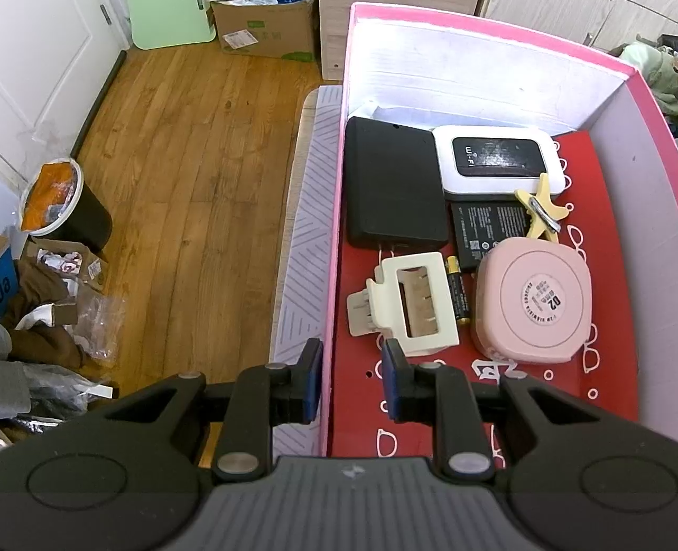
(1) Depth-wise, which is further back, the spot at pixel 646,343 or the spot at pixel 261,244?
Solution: spot at pixel 261,244
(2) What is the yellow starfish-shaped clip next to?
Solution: It is next to the round-cornered pink case, just above it.
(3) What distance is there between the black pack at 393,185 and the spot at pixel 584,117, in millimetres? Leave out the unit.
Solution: 169
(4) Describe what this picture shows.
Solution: A black two-jawed gripper is held over an open pink-edged box with a red base holding several small items, beside a wooden floor with a trash bin and cardboard boxes.
